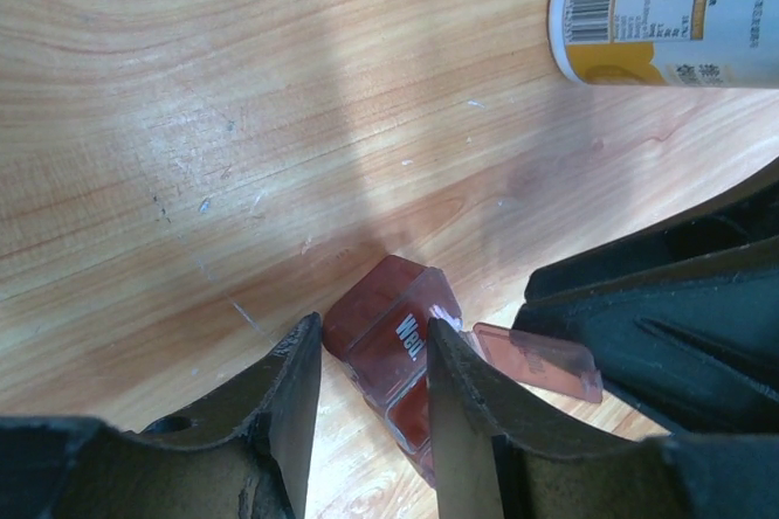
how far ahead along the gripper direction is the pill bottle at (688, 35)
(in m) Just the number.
0.071
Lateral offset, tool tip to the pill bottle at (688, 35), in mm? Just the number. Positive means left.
-95
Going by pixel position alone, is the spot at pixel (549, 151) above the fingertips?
yes
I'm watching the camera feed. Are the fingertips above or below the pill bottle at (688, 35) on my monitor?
below
